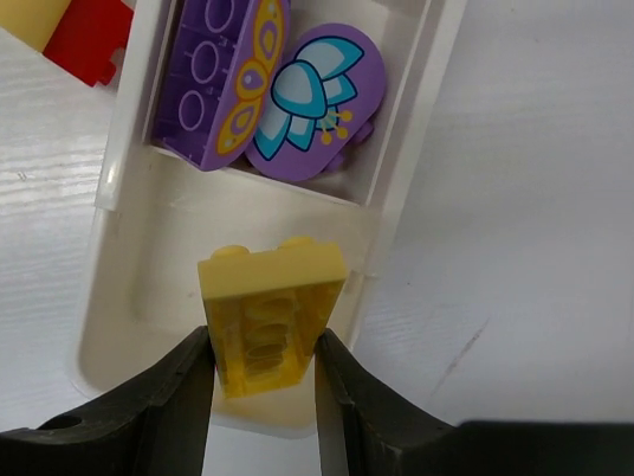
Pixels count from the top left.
The forward distance from the fingertips along the tool axis to the flower at 310,88 is 3.3in.
Measured from the fingertips, the yellow lego at 270,298 is 2.0in away.
Compared with the jaws, the flower at 310,88 is off to the right.
